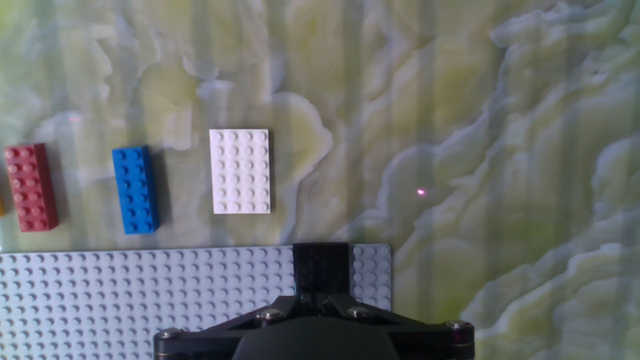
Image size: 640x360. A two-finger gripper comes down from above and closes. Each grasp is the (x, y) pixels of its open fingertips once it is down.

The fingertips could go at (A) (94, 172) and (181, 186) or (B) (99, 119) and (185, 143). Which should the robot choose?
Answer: A

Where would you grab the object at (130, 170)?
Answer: [[102, 190], [174, 185]]

